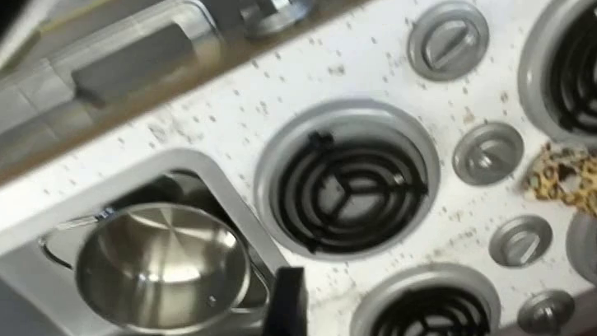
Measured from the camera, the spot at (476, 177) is 445 mm away.
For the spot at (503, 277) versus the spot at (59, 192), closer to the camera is the spot at (59, 192).
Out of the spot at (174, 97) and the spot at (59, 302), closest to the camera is the spot at (174, 97).
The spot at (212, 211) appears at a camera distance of 464 mm.
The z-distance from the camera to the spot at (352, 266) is 480 mm.
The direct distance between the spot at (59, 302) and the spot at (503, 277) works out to 392 mm.
